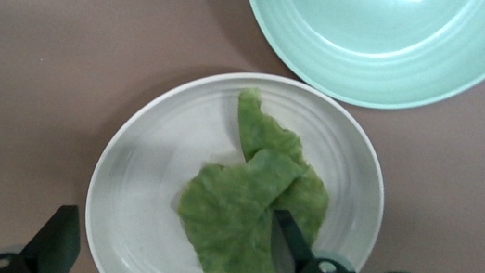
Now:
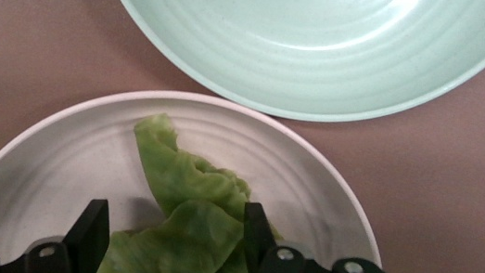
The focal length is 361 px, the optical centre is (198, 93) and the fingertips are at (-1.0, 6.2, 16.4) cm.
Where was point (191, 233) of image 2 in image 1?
[265, 170]
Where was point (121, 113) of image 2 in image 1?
[228, 84]
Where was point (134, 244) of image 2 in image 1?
[223, 174]
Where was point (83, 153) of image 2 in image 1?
[192, 108]
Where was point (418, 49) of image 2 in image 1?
[433, 64]
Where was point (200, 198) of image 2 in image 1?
[274, 148]
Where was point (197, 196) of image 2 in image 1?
[272, 146]
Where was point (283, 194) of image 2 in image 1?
[323, 151]
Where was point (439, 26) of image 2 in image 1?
[450, 50]
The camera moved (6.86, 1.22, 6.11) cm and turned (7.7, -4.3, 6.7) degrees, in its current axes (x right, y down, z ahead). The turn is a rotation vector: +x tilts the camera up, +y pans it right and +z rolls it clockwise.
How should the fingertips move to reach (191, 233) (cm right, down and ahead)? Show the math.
Match in image 1: (265, 170)
Lens distortion: small
Without the rotation = (265, 170) rotated by (-7.7, 4.3, -6.7) degrees = (309, 214)
Shift in x = 309 − 191 = 118 px
Pixels from centre = 309 − 198 = 111 px
Depth = (focal length × move right − pixels from centre × move ahead) / shift = (361 × 6.86 − 111 × 6.11) / 118 = (2476.46 − 678.21) / 118 = 1798.25 / 118 = 15.2 cm
Right of the camera = (x − centre x) × depth / focal length = (191 − 198) × 15.2 / 361 = -0.3 cm
Down from the camera = (y − centre y) × depth / focal length = (233 − 93) × 15.2 / 361 = 5.9 cm
Offset = (right, down, depth) − fingertips = (-0.3, 5.9, 15.2) − (-1.0, 6.2, 16.4) = (0.7, -0.3, -1.2) cm
Between the fingers? yes
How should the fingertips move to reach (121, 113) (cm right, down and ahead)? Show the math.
Match in image 1: (228, 84)
Lens distortion: small
Without the rotation = (228, 84) rotated by (-7.7, 4.3, -6.7) degrees = (257, 128)
Shift in x = 257 − 121 = 136 px
Pixels from centre = 257 − 198 = 59 px
Depth = (focal length × move right − pixels from centre × move ahead) / shift = (361 × 6.86 − 59 × 6.11) / 136 = (2476.46 − 360.49) / 136 = 2115.97 / 136 = 15.6 cm
Right of the camera = (x − centre x) × depth / focal length = (121 − 198) × 15.6 / 361 = -3.3 cm
Down from the camera = (y − centre y) × depth / focal length = (113 − 93) × 15.6 / 361 = 0.9 cm
Offset = (right, down, depth) − fingertips = (-3.3, 0.9, 15.6) − (-1.0, 6.2, 16.4) = (-2.3, -5.3, -0.8) cm
Between the fingers? no
